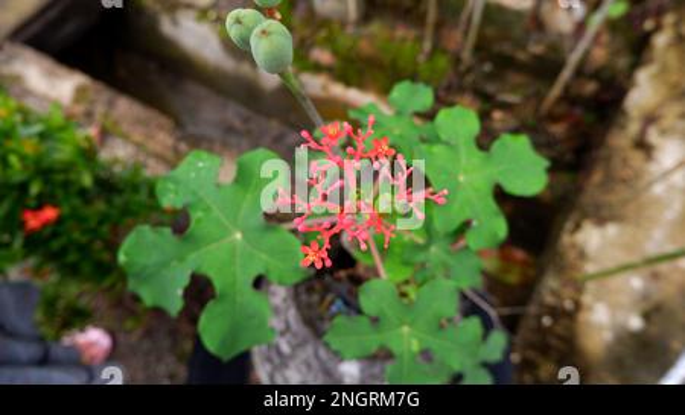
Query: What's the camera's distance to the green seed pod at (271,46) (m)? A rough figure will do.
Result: The depth is 0.48 m.
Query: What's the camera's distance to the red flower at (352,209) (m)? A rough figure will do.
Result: The depth is 0.52 m.
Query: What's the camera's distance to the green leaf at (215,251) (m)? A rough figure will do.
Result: The depth is 0.64 m.
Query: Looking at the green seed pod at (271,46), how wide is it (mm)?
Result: Something like 18 mm.
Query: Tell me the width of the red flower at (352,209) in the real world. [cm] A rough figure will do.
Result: It's about 8 cm across.
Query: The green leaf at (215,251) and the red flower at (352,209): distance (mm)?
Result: That's roughly 146 mm.
